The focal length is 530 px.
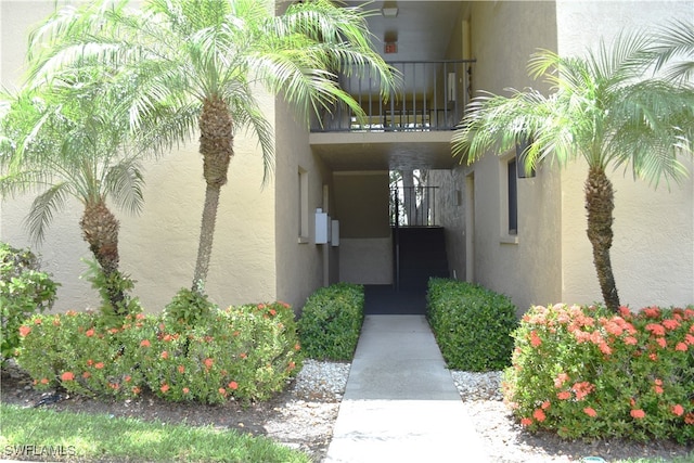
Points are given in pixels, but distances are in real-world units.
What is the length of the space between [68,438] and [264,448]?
1515 mm

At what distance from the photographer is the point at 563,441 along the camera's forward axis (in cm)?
441

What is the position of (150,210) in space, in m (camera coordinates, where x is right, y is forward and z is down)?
(-2.59, 6.99, -0.27)

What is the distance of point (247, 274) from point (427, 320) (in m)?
4.10

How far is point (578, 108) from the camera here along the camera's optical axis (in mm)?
4375

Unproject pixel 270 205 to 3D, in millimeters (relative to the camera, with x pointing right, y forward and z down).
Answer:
(-982, 6824, -334)

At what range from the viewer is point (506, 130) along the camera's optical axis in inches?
192

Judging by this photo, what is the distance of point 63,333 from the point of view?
5289 mm

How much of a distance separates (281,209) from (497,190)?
328 cm

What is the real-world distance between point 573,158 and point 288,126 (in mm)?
4022

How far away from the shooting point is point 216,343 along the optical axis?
16.6 ft

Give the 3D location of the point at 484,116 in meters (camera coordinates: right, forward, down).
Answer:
(1.34, 5.19, -1.12)

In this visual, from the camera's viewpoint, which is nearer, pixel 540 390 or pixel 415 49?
pixel 540 390

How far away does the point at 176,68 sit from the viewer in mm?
5016

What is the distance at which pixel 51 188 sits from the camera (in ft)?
20.8

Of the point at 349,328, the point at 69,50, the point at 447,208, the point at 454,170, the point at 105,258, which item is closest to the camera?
the point at 69,50

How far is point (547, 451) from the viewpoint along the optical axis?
4.30 meters

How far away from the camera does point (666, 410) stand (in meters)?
4.16

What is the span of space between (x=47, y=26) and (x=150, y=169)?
7.74 feet

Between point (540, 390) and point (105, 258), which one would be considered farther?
point (105, 258)

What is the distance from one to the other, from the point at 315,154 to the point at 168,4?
535cm

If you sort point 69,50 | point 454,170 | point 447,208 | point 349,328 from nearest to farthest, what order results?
point 69,50, point 349,328, point 454,170, point 447,208
